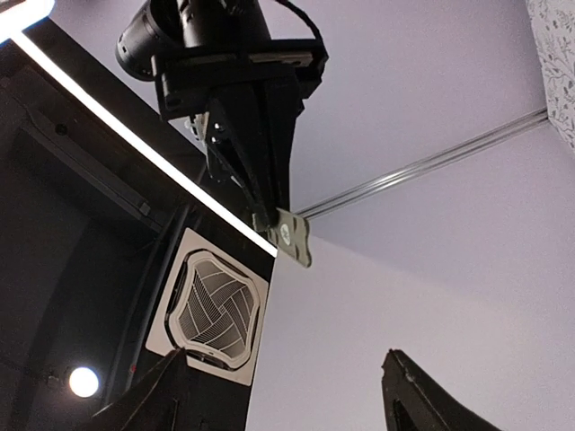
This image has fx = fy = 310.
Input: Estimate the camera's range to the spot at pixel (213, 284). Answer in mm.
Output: 2237 mm
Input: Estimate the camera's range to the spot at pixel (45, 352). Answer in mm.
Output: 1696 mm
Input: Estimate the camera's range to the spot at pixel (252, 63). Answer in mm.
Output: 146 mm
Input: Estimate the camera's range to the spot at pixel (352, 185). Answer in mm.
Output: 935 mm
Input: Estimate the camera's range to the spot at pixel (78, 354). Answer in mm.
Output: 1906 mm
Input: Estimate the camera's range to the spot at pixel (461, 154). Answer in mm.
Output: 746 mm
